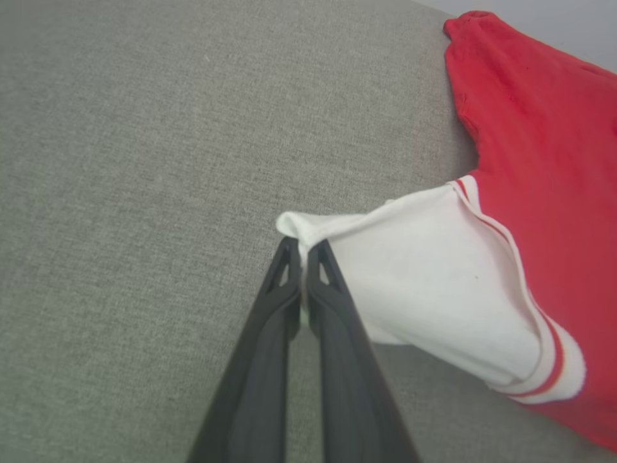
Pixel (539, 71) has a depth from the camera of 0.263 m.
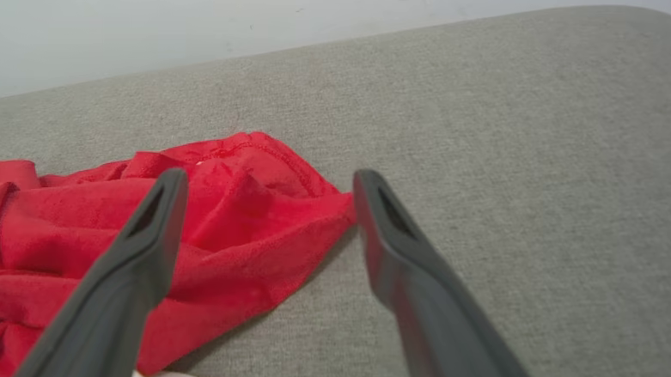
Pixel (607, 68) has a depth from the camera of 0.332 m.
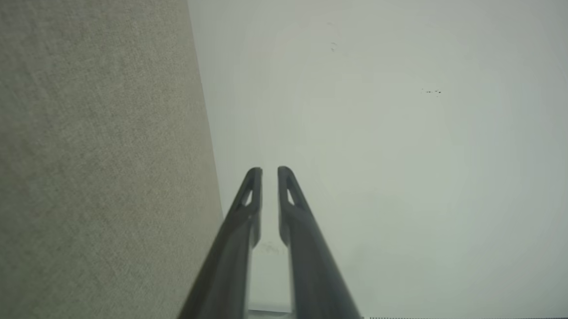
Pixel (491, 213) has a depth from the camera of 0.829 m.
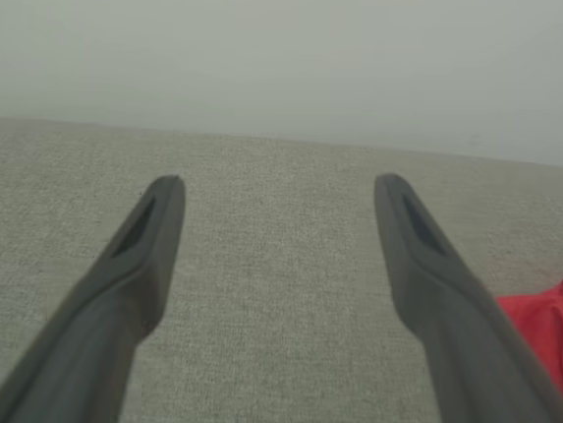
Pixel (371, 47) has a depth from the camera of 0.529 m.
